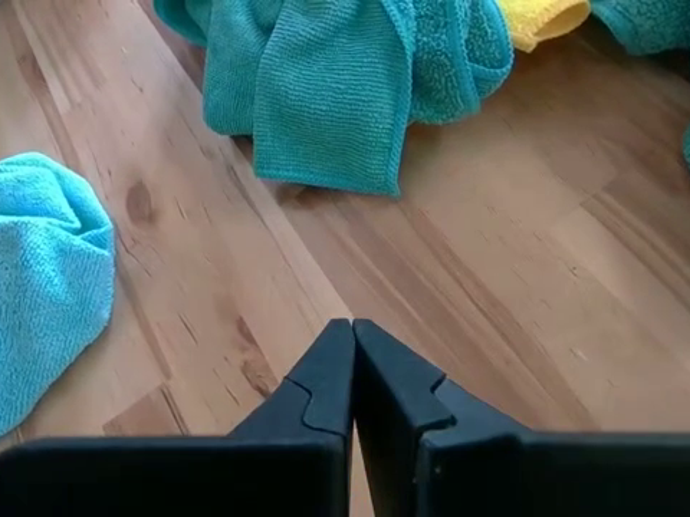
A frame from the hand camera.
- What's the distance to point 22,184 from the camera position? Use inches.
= 9.8
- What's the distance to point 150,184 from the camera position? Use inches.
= 10.4
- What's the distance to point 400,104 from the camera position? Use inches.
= 7.8
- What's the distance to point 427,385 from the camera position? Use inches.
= 2.9
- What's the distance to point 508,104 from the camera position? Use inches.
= 8.9
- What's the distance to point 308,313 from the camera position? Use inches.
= 8.4
